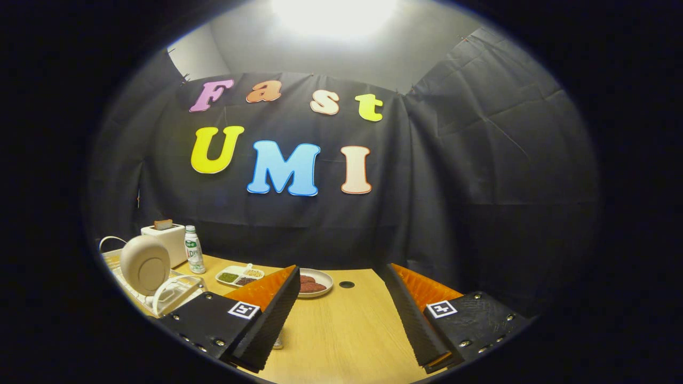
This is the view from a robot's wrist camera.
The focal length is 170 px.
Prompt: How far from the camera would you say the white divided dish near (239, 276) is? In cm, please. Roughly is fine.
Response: roughly 44cm

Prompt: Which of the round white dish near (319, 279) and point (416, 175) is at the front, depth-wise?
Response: the round white dish near (319, 279)

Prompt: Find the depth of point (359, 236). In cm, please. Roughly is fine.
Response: roughly 89cm

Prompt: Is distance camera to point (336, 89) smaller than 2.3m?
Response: yes

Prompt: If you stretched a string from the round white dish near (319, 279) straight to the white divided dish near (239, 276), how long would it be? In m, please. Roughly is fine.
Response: roughly 0.27m

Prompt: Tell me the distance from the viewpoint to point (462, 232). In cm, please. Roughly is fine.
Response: roughly 64cm

